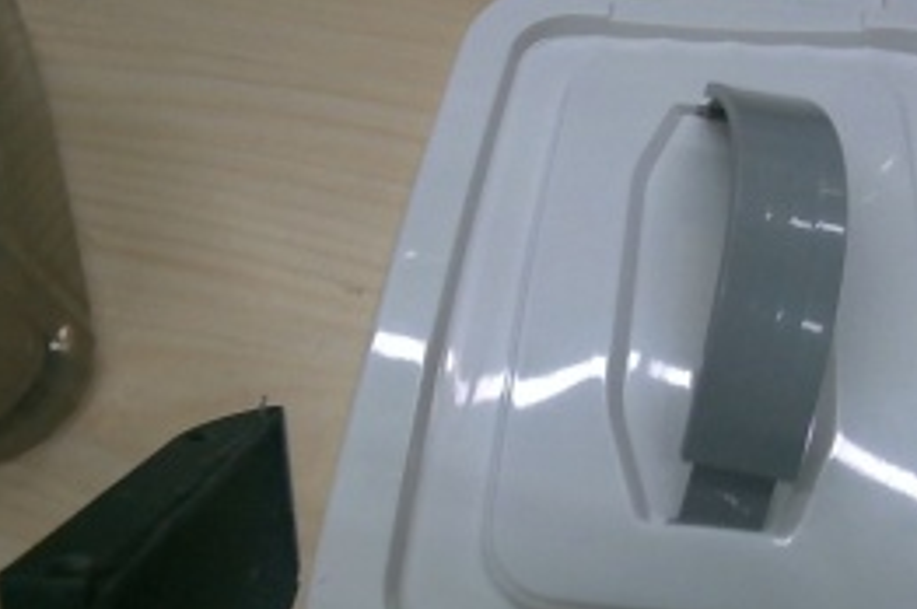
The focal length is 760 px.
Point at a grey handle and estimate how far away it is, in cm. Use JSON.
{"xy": [775, 320], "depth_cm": 15.2}
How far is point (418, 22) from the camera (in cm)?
26.0
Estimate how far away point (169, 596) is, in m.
0.07
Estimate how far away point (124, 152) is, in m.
0.24
